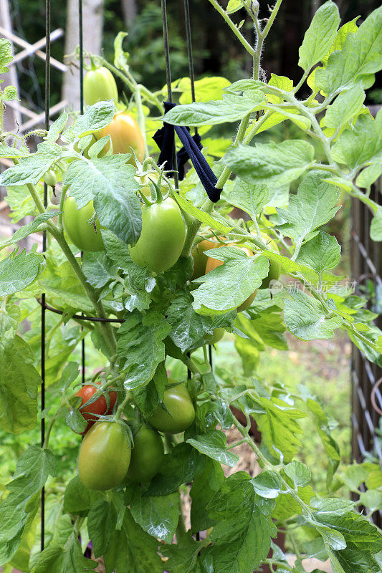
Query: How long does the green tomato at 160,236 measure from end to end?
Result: about 6.4 centimeters
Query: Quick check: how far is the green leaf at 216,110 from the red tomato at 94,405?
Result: about 33.8 centimeters
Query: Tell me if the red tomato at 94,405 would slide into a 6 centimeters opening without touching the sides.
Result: yes
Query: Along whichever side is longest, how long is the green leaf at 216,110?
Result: about 7.7 centimeters
